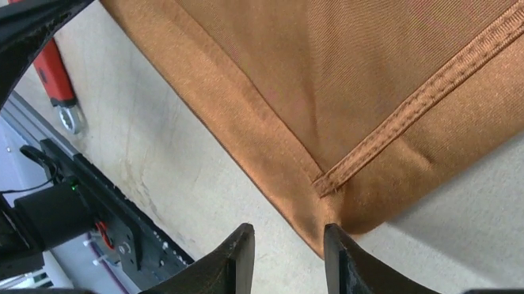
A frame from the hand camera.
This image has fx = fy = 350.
Test item: indicate whether the cloth located at [354, 96] is located left or right of the gripper. right
How much reach is still needed along the approach axis to get level with the cloth located at [354, 96], in centimetres? No need to be exact. Digits only. 3
